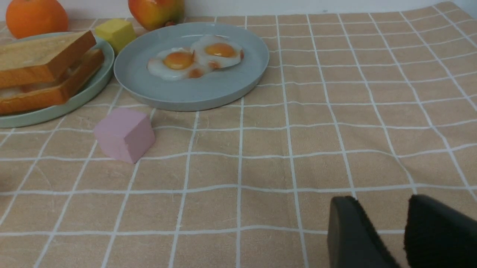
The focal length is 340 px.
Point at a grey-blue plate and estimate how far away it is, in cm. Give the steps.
Location: (196, 94)
Edges: (114, 74), (268, 59)
Apparent size = √((268 - 114)² + (74 - 59)²) = 155 px
Physical size ≈ 18.5 cm
Depth = focal length · physical size / apparent size = 340 · 18.5 / 155 = 40.6 cm
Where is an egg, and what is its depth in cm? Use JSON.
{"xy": [217, 52], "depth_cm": 43.1}
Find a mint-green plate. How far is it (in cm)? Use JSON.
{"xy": [30, 118], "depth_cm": 34.7}
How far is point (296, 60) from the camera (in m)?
0.440
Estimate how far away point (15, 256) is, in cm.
25.0
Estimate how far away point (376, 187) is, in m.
0.285
